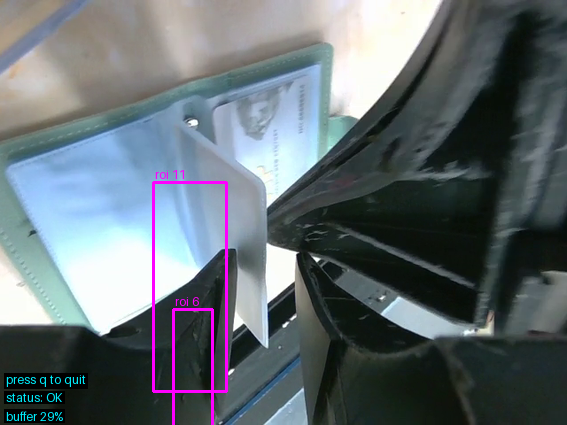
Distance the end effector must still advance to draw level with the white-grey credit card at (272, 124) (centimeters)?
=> About 6.4cm, forward only.
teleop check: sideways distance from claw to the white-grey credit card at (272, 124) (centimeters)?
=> About 0.4cm to the right, I think.
